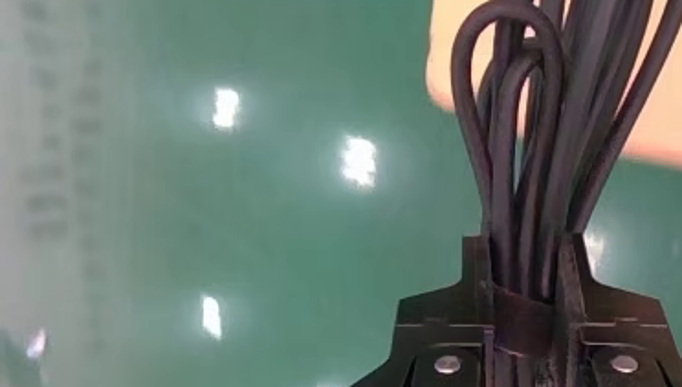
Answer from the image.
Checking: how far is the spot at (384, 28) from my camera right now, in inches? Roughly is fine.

21in

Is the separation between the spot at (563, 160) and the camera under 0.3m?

yep

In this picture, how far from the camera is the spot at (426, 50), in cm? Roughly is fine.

49cm

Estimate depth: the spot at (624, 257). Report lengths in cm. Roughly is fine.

38cm

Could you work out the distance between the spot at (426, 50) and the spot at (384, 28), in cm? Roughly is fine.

4cm

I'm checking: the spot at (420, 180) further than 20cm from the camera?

yep

